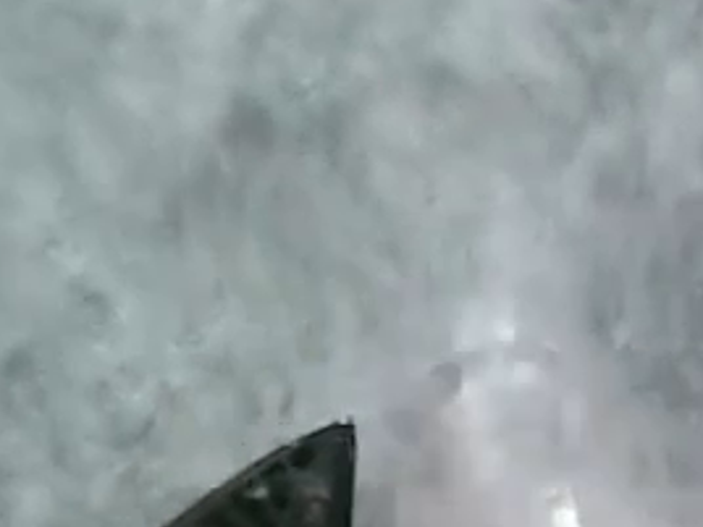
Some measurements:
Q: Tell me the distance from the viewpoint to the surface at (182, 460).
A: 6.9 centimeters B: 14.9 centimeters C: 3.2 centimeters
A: B
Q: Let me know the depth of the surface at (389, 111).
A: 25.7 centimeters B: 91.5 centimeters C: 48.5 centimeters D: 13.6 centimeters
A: D
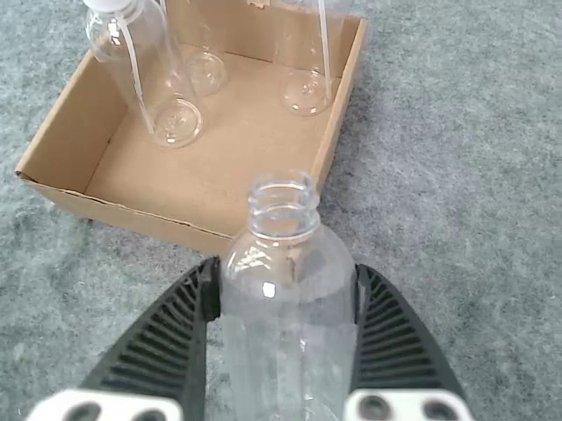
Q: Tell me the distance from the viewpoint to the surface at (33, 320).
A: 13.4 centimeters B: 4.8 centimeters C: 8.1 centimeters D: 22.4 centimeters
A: D
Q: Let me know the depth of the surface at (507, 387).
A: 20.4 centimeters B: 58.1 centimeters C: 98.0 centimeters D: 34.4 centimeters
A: A
